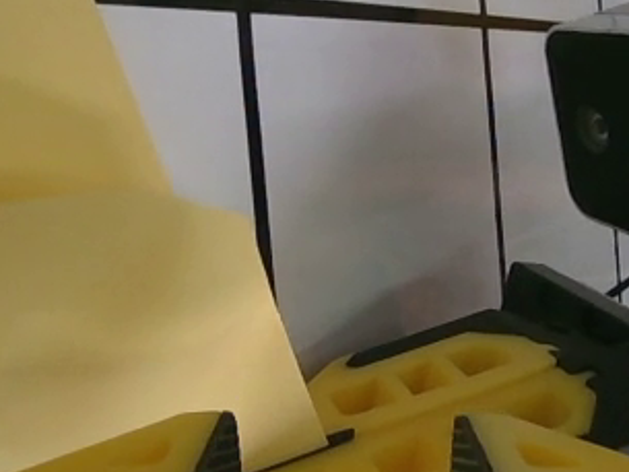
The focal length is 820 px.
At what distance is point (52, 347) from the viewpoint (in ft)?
0.40

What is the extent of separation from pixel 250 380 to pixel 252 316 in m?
0.01

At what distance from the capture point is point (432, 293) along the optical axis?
0.675ft

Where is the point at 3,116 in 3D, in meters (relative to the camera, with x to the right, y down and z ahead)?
(-0.043, -0.017, 0.114)

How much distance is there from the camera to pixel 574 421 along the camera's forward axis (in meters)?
0.13

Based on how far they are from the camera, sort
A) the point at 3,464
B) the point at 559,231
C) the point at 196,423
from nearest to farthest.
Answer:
1. the point at 196,423
2. the point at 3,464
3. the point at 559,231

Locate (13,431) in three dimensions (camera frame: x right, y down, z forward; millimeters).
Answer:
(-42, 27, 118)

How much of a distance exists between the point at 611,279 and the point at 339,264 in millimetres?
174

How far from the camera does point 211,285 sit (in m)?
0.14

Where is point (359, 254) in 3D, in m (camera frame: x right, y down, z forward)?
(0.010, 0.004, 0.181)

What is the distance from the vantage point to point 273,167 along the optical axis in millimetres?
158

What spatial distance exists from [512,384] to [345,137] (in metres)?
0.06

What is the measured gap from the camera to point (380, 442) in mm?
137

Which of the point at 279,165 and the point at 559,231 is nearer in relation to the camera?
the point at 279,165

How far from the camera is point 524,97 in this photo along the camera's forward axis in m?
0.25

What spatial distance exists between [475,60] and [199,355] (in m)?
0.12

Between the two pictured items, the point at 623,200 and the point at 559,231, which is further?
the point at 559,231

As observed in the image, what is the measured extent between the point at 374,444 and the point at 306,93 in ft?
0.23

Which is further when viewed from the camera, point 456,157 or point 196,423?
point 456,157

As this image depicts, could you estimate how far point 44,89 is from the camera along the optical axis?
0.12 meters

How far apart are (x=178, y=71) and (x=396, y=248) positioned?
7.6 centimetres

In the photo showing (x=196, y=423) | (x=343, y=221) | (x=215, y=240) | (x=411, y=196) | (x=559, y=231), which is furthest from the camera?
(x=559, y=231)

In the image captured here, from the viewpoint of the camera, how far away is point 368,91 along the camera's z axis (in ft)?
0.60
